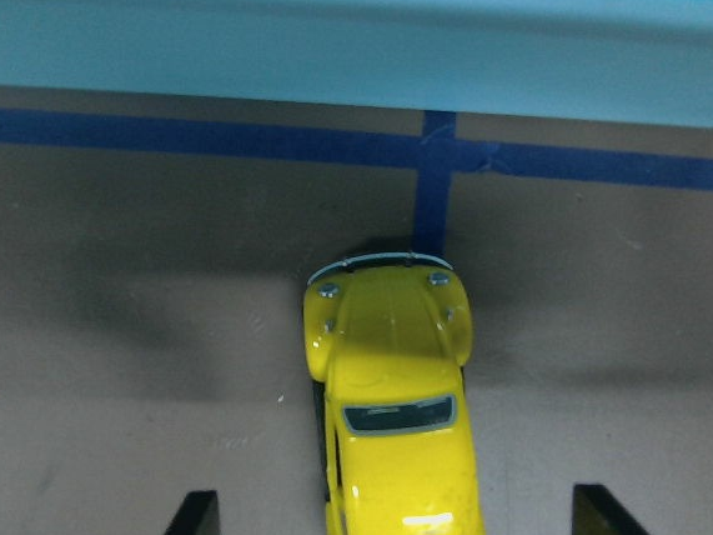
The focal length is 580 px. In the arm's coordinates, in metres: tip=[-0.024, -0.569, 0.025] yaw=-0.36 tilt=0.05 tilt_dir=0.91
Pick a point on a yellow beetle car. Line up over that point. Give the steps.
Yellow beetle car: pixel (388, 328)
Where the gripper would land: (392, 503)
Gap right in the image ≈ 0.000 m
Gap up in the image ≈ 0.049 m
Image right, in the arm's axes = (cos(yaw), sin(yaw)) = (cos(-0.36), sin(-0.36)) = (0.936, -0.352)
Image up, in the arm's axes = (-sin(yaw), cos(yaw)) = (0.352, 0.936)
Move = gap right × image right + gap up × image up = 0.000 × (0.936, -0.352) + 0.049 × (0.352, 0.936) = (0.017, 0.046) m
Target = tip + move = (-0.024, -0.569) + (0.017, 0.046) = (-0.007, -0.523) m
Distance to move = √(0.017² + 0.046²) = 0.049 m
Lined up before moving (within 0.02 m)? 0.049 ≥ 0.02, so no
